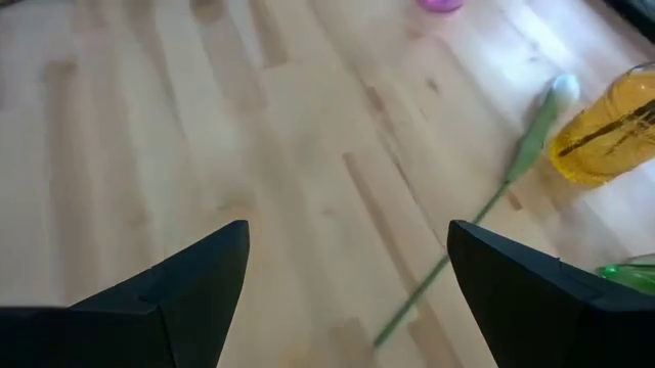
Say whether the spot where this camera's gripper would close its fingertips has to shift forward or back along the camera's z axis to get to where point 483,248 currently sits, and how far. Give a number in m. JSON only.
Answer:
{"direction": "back", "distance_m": 0.021}

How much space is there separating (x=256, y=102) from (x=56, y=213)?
0.676 ft

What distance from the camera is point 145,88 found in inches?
13.89

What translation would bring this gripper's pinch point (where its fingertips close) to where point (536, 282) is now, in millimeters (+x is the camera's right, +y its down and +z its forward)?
(34, 3, -40)

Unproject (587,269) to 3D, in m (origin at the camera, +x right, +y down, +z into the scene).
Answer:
(0.220, 0.075, 0.276)

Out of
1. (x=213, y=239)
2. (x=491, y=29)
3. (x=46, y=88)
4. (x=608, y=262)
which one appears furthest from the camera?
(x=491, y=29)

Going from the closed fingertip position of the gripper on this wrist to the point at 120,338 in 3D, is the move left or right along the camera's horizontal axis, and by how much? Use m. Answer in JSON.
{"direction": "left", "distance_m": 0.041}

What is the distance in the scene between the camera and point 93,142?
1.057 ft

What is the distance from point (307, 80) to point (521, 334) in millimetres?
327

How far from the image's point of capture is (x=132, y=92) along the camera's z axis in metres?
0.350

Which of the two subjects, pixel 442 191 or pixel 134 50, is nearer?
pixel 442 191

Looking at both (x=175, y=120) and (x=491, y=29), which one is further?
(x=491, y=29)

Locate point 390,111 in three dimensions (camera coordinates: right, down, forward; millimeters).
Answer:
(67, -71, 344)

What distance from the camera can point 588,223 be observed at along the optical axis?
0.294 meters

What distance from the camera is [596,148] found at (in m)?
0.277

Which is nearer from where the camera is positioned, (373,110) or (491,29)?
(373,110)

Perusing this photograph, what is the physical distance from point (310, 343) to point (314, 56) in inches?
11.54

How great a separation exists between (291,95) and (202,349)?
1.003ft

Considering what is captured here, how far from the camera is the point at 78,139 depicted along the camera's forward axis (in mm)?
324

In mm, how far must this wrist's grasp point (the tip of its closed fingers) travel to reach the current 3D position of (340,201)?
190

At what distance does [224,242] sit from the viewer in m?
0.086

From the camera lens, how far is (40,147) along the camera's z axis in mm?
319

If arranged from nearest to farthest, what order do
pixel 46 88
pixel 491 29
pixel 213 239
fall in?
pixel 213 239 < pixel 46 88 < pixel 491 29

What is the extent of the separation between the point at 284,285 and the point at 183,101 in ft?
0.714

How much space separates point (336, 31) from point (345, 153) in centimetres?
17.0

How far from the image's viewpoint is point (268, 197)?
0.300 metres

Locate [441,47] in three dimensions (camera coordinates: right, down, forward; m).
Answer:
(0.136, -0.156, 0.387)
